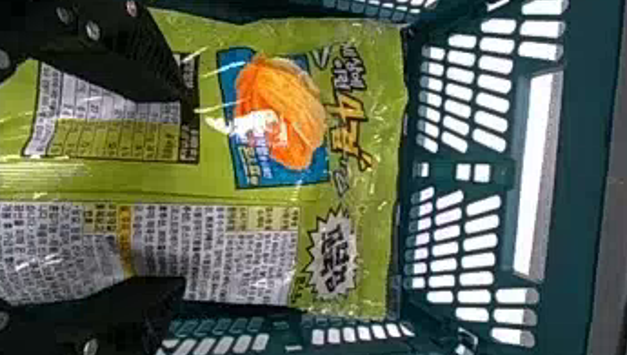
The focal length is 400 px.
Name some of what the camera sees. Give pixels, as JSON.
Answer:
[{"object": "green snack bag", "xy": [211, 184]}]

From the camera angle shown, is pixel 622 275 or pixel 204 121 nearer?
pixel 622 275

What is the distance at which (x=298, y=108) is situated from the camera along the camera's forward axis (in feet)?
0.692

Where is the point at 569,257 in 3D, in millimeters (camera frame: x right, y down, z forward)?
(95, 30, 141)

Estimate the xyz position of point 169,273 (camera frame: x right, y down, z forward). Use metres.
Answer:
(-0.070, 0.047, 0.192)

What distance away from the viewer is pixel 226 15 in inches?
9.25

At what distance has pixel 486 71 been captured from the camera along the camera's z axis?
196 mm

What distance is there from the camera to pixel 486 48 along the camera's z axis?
0.646ft

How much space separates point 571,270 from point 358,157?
118mm

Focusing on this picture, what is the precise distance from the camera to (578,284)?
13.7cm

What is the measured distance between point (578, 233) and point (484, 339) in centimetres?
7.5

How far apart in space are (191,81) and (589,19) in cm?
17.2

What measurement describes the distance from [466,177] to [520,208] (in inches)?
1.44

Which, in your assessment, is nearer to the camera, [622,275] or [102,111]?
[622,275]

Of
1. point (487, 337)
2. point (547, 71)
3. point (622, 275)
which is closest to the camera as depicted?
point (622, 275)

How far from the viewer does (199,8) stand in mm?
231

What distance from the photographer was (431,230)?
23.2 centimetres

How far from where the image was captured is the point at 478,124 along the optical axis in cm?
19.9
